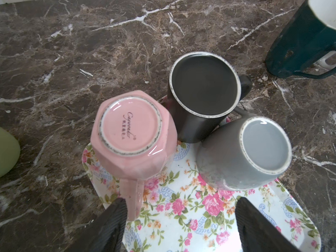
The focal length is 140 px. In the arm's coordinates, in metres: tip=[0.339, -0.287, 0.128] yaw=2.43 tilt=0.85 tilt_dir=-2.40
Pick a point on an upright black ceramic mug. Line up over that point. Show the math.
Upright black ceramic mug: at (203, 87)
Where the gripper would land: (168, 196)
Gap right in the picture: about 0.028 m
Gap up in the picture: about 0.104 m
Picture right, in the arm's axes = (cos(yaw), sin(yaw)) = (cos(2.43), sin(2.43)) = (-0.757, 0.653)
Picture up, in the arm's axes = (-sin(yaw), cos(yaw)) = (-0.653, -0.757)
Move = gap right * picture right + gap up * picture up = 0.028 * (-0.757, 0.653) + 0.104 * (-0.653, -0.757) = (-0.089, -0.060) m
Target = tip + move = (0.339, -0.287) + (-0.089, -0.060) = (0.250, -0.347) m
Distance to move = sqrt((-0.089)^2 + (-0.060)^2) = 0.107 m
Already lined up (within 0.02 m)? 0.107 >= 0.02, so no
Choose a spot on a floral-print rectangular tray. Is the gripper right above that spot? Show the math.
Floral-print rectangular tray: at (209, 218)
Where the gripper would land: (168, 196)
Gap right in the picture: about 0.058 m
Gap up in the picture: about -0.026 m
Picture right, in the arm's axes = (cos(yaw), sin(yaw)) = (cos(2.43), sin(2.43)) = (-0.757, 0.653)
Picture up, in the arm's axes = (-sin(yaw), cos(yaw)) = (-0.653, -0.757)
Move = gap right * picture right + gap up * picture up = 0.058 * (-0.757, 0.653) + (-0.026) * (-0.653, -0.757) = (-0.027, 0.058) m
Target = tip + move = (0.339, -0.287) + (-0.027, 0.058) = (0.312, -0.229) m
Distance to move = sqrt((-0.027)^2 + 0.058^2) = 0.064 m
Lined up (within 0.02 m)? 0.064 >= 0.02, so no
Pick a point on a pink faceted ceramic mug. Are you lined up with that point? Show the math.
Pink faceted ceramic mug: at (131, 135)
Where the gripper would land: (168, 196)
Gap right in the picture: about -0.038 m
Gap up in the picture: about 0.047 m
Picture right, in the arm's axes = (cos(yaw), sin(yaw)) = (cos(2.43), sin(2.43)) = (-0.757, 0.653)
Picture up, in the arm's axes = (-sin(yaw), cos(yaw)) = (-0.653, -0.757)
Move = gap right * picture right + gap up * picture up = -0.038 * (-0.757, 0.653) + 0.047 * (-0.653, -0.757) = (-0.002, -0.060) m
Target = tip + move = (0.339, -0.287) + (-0.002, -0.060) = (0.337, -0.347) m
Distance to move = sqrt((-0.002)^2 + (-0.060)^2) = 0.060 m
Lined up (within 0.02 m)? 0.060 >= 0.02, so no
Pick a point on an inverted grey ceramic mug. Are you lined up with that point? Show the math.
Inverted grey ceramic mug: at (242, 153)
Where the gripper would land: (168, 196)
Gap right in the picture: about 0.057 m
Gap up in the picture: about 0.038 m
Picture right, in the arm's axes = (cos(yaw), sin(yaw)) = (cos(2.43), sin(2.43)) = (-0.757, 0.653)
Picture up, in the arm's axes = (-sin(yaw), cos(yaw)) = (-0.653, -0.757)
Move = gap right * picture right + gap up * picture up = 0.057 * (-0.757, 0.653) + 0.038 * (-0.653, -0.757) = (-0.068, 0.008) m
Target = tip + move = (0.339, -0.287) + (-0.068, 0.008) = (0.271, -0.279) m
Distance to move = sqrt((-0.068)^2 + 0.008^2) = 0.068 m
Lined up (within 0.02 m)? 0.068 >= 0.02, so no
